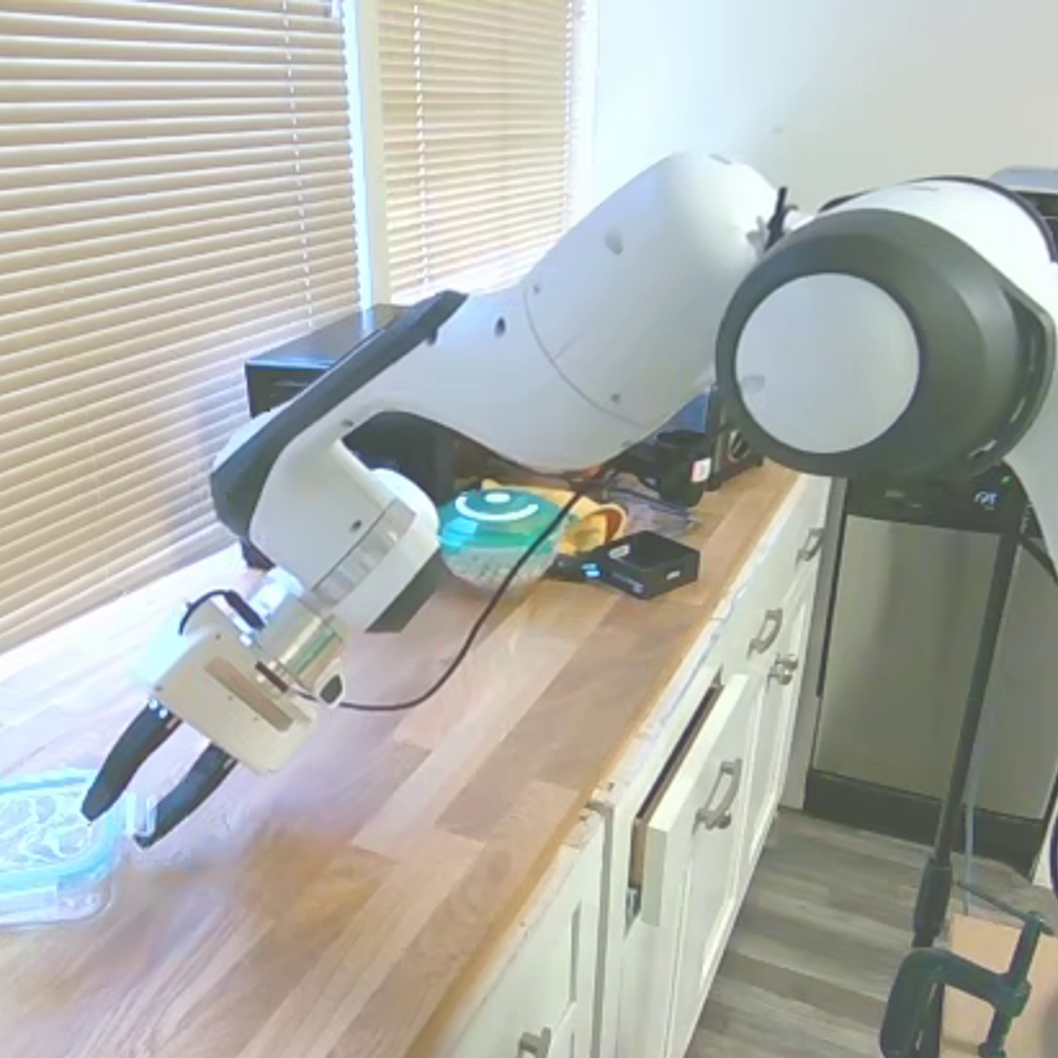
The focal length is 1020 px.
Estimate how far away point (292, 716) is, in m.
0.856
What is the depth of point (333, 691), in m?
0.849
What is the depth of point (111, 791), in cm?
74.9
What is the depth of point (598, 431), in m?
0.541
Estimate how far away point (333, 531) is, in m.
0.690
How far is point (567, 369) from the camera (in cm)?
52.1
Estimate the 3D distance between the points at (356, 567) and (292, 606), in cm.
10.0
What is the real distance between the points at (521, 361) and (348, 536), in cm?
20.0
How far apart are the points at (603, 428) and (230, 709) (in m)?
0.384
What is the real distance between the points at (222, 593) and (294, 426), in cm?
15.1
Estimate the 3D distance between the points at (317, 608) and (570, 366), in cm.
32.3
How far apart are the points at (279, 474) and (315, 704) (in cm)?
24.1
